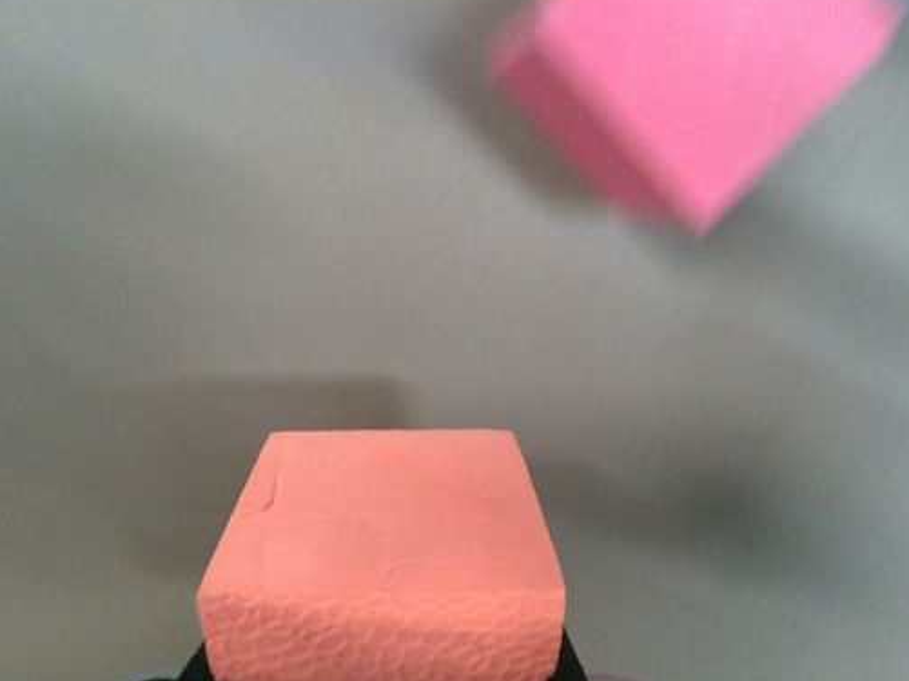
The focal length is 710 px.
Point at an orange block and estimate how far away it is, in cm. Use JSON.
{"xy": [380, 598], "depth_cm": 11.2}
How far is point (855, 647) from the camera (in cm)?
27.5
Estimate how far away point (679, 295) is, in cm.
22.9
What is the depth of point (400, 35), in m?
0.200
